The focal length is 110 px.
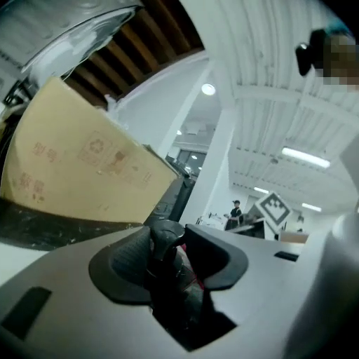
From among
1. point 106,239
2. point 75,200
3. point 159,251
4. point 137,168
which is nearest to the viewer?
point 106,239

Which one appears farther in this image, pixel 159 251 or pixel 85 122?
pixel 85 122

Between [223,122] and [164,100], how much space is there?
1.07 metres

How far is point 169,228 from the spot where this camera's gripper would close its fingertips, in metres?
0.01

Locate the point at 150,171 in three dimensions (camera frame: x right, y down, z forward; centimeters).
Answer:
(-9.5, -2.7, 33.8)

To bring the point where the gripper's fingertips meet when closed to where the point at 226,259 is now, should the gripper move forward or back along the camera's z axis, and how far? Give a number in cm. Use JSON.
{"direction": "back", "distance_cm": 5.7}

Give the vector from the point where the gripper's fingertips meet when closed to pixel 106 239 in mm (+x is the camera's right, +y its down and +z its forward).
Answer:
(-47, -5, -51)

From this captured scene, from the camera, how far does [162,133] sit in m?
0.69

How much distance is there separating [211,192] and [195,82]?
1188mm

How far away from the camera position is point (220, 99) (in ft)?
4.62

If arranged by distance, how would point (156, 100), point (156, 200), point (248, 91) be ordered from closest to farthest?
1. point (156, 200)
2. point (156, 100)
3. point (248, 91)

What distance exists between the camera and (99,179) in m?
0.22

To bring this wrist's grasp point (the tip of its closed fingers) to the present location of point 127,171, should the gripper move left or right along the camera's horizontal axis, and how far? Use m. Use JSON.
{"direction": "left", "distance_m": 0.139}

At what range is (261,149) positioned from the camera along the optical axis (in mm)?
2415

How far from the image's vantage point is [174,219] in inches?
54.36

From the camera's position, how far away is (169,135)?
70.0cm

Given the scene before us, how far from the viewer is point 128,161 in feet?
0.85

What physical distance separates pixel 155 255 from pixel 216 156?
144.8 centimetres

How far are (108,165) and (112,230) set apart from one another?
7.30 inches

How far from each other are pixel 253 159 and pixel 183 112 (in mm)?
3191

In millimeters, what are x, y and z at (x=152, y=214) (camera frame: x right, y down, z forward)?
(-240, 324, 913)

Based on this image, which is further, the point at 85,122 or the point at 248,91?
the point at 248,91

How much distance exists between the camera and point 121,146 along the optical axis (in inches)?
9.00

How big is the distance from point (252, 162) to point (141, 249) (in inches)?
154.13

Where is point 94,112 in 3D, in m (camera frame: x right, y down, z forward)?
(-0.172, -0.138, 0.153)

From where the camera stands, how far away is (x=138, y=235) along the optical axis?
3.03 inches

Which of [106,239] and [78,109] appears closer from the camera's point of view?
[106,239]
